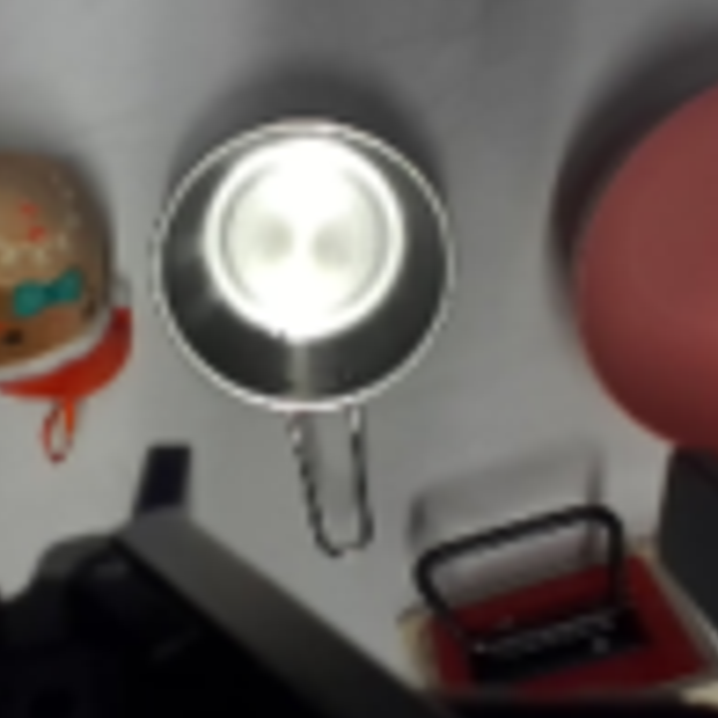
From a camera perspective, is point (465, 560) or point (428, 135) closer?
point (428, 135)

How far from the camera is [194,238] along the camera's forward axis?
1.353 feet

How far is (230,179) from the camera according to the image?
0.41m

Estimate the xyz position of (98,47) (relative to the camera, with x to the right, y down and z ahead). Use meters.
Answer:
(-0.119, -0.143, 0.391)

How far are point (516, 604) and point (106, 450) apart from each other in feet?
0.78

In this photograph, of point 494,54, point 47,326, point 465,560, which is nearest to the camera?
point 47,326

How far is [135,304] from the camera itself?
43.4 centimetres

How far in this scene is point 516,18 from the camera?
40.1cm

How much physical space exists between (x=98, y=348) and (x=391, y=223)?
15.1cm

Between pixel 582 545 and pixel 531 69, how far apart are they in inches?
9.91

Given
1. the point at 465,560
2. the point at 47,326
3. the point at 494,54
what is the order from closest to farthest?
the point at 47,326 < the point at 494,54 < the point at 465,560

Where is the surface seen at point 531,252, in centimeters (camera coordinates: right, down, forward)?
(8.1, -5.2, 44.0)

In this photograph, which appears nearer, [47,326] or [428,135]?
[47,326]

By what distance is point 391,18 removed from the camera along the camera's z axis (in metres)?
0.40

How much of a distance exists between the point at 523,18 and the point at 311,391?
0.19 metres

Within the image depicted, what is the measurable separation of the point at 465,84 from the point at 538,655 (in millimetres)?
292

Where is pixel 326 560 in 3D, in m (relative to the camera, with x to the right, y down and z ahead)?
(-0.020, 0.112, 0.495)

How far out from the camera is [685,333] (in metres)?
0.45

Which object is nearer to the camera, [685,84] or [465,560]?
[685,84]

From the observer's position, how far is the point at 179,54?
1.296ft

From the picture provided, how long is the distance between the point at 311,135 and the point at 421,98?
5.4 centimetres

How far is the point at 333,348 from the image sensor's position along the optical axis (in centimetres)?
43.9

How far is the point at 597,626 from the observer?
480 mm
